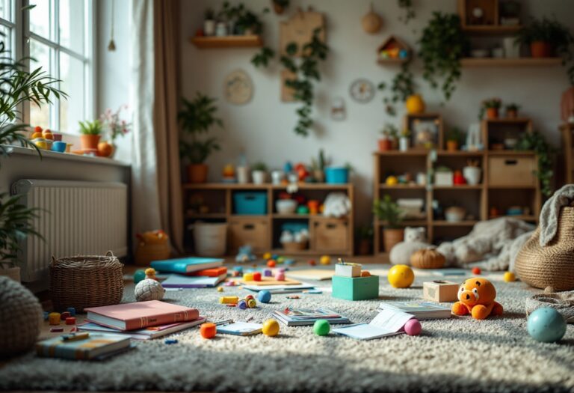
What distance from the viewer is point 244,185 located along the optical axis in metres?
5.05

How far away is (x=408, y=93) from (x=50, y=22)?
3.20 metres

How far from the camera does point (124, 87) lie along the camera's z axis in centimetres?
450

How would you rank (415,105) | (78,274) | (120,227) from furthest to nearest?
1. (415,105)
2. (120,227)
3. (78,274)

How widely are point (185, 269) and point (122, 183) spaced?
1254 mm

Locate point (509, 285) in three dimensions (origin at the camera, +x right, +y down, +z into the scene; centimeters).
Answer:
(132, 53, 324)

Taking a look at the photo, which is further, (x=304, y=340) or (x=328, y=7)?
(x=328, y=7)

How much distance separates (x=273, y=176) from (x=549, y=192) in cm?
242

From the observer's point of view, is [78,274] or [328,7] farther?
[328,7]

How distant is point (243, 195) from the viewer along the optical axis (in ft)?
17.0

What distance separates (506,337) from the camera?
2045 mm

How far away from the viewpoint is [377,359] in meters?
1.75

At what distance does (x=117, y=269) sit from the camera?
8.54 ft

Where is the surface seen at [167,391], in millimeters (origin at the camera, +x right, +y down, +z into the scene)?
(-336, 547, 1529)

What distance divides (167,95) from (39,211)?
2.24m

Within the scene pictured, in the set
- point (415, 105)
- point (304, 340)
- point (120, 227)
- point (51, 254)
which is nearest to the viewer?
point (304, 340)

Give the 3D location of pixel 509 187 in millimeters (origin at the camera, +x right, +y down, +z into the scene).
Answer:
(2040, -82, 4984)

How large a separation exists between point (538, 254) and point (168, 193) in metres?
3.10

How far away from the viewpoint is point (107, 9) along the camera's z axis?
177 inches

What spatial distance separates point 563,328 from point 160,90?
3.66 meters

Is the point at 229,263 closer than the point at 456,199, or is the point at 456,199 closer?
the point at 229,263

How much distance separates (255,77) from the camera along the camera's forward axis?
17.6ft

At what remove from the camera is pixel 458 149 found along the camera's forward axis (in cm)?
513
